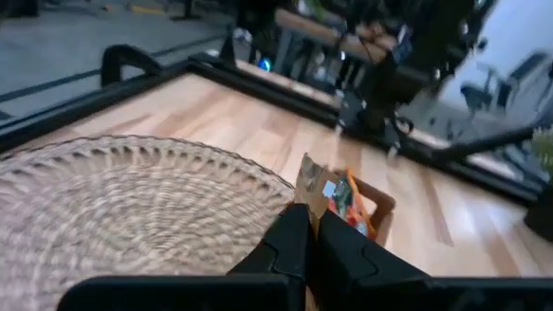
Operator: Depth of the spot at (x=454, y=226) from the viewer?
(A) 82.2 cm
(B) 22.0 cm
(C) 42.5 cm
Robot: C
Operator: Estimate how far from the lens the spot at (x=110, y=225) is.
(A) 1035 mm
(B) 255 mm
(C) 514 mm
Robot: B
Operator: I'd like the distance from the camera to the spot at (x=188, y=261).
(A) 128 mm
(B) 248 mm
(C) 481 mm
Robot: B
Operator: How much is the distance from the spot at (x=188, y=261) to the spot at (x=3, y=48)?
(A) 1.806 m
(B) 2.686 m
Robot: B
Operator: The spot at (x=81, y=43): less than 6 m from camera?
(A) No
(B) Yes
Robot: B
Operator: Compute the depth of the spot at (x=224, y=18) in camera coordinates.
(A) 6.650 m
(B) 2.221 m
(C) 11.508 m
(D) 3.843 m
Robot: D
